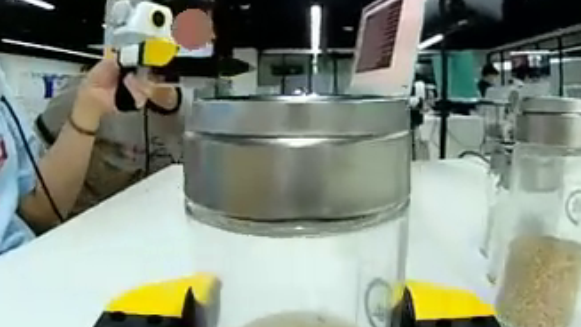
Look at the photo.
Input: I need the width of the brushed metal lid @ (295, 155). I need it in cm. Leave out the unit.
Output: 2.5
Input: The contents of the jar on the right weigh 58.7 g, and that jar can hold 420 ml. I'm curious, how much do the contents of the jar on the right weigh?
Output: 58.7 g
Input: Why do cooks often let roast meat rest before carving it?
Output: Resting helps the meat keep more of its juices when it's cut.
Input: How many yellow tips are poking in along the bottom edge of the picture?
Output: There are two yellow tips.
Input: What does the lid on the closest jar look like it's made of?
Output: It looks like it's made of metal.
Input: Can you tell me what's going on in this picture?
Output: A clear jar stands on a white table between a gripper's yellow tips, with another jar to the right, people on the left and a busy indoor room behind.
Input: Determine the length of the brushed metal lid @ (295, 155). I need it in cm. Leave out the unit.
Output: 5.0
